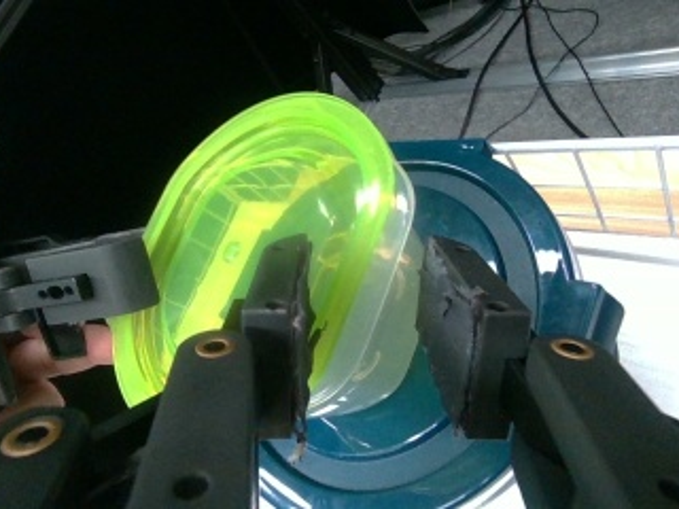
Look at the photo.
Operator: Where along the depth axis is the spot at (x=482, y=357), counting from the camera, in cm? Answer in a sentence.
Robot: I'd estimate 7.5 centimeters.
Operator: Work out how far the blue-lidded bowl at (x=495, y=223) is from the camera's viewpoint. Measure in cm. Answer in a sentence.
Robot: It's 16.6 centimeters away.
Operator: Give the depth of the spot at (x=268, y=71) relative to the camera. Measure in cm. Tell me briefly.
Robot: About 148.4 centimeters.
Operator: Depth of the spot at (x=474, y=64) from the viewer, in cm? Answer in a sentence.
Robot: The spot at (x=474, y=64) sits about 157.7 centimeters away.
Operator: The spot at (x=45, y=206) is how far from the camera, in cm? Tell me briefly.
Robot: Close to 100.2 centimeters.
